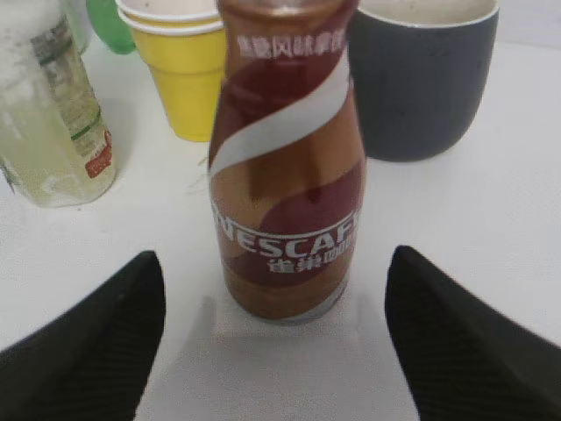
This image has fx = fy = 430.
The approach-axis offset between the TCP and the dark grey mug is 11 cm.
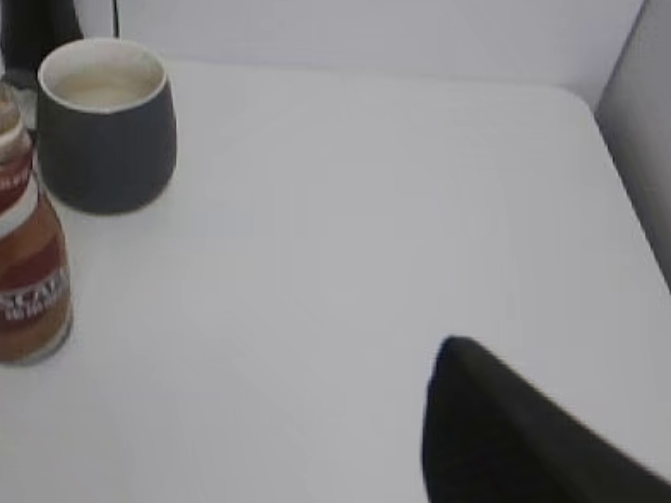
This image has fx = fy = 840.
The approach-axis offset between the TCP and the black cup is 37 cm.
